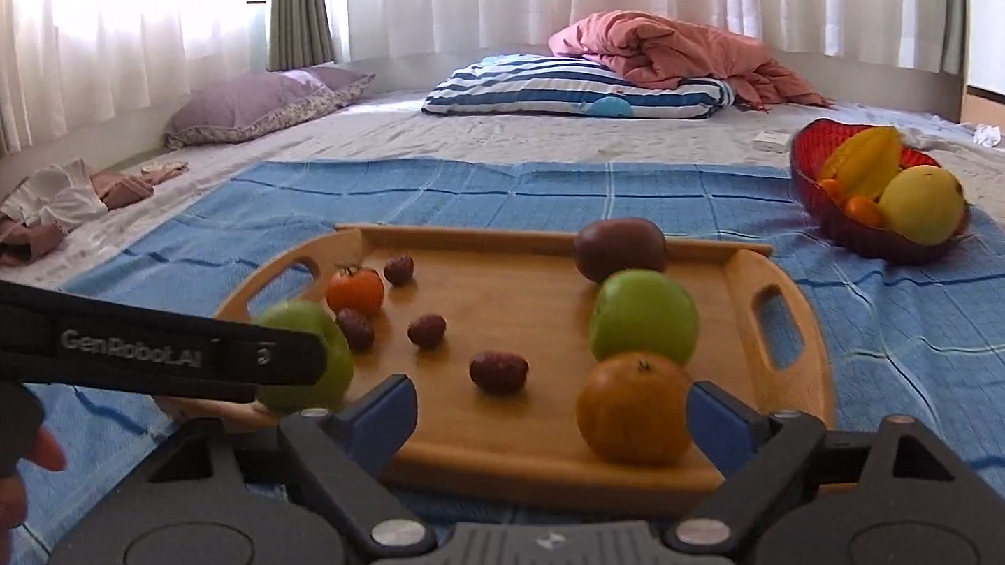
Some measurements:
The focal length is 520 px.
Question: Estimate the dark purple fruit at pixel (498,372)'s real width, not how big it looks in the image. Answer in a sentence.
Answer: To grasp the dark purple fruit at pixel (498,372), the gripper must open about 30 mm.

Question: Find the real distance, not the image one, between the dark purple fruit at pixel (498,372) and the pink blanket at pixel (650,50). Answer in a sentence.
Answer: Taking depth into account, the dark purple fruit at pixel (498,372) and the pink blanket at pixel (650,50) are 995 mm apart.

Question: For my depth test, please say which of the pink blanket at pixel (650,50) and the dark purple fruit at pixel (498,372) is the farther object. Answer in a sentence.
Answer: Of the pink blanket at pixel (650,50) and the dark purple fruit at pixel (498,372), the one with the larger depth is the pink blanket.

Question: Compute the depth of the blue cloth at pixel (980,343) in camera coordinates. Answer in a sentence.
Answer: From where the picture was taken, the blue cloth at pixel (980,343) is about 284 mm away.

